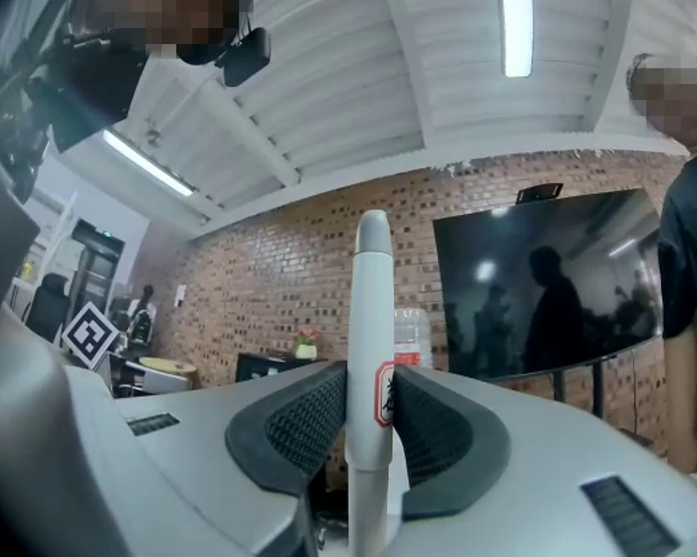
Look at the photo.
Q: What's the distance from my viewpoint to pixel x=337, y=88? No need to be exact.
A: About 4ft from the camera.
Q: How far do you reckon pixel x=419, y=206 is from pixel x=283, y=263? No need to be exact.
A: Around 4ft, point to point.
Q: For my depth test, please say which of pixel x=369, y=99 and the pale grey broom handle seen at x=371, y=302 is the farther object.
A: Pixel x=369, y=99 is more distant.
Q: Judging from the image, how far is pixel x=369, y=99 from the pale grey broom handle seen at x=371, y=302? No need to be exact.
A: I get 7ft.
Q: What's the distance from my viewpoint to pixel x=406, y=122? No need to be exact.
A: I'd say 5ft.
